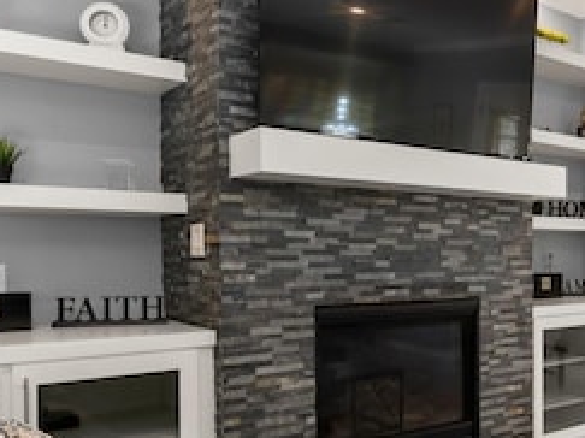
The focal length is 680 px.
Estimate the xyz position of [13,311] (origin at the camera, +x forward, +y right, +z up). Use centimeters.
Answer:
(299, -103, -38)

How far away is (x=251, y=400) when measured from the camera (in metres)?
2.75

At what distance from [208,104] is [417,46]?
3.01 ft

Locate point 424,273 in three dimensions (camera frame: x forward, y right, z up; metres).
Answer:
(3.15, 0.63, -0.26)

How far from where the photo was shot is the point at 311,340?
113 inches

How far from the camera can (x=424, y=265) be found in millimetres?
3155

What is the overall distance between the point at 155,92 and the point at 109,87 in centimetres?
18

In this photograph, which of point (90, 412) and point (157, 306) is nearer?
point (90, 412)

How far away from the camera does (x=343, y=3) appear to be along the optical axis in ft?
9.43

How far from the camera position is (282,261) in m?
2.86

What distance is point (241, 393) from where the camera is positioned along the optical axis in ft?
8.99

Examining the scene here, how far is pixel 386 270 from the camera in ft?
10.0

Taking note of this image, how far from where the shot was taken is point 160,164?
11.3 ft

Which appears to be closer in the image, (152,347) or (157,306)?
(152,347)

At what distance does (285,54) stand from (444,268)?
3.98ft

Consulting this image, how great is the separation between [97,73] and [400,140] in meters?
1.26

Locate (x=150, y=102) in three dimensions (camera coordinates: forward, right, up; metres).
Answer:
(3.47, -0.60, 0.52)

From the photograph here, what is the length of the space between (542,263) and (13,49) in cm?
324

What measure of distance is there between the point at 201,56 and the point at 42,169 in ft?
2.78

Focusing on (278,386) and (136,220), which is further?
(136,220)

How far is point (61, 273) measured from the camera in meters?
3.24
